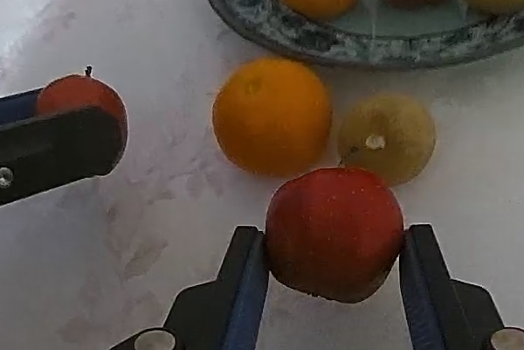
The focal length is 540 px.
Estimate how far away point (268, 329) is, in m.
0.14
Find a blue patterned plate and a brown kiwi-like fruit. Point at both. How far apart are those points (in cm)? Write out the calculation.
Blue patterned plate: at (381, 34), depth: about 18.6 cm
Brown kiwi-like fruit: at (386, 136), depth: about 14.2 cm
Gap across the image: about 3.3 cm
Depth gap = 18.6 - 14.2 = 4.4 cm
Total distance = sqrt(gap across the image^2 + depth gap^2) = sqrt(3.3^2 + 4.4^2) = 5.5 cm
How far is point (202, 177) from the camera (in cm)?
17.5
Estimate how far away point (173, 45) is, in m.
0.21
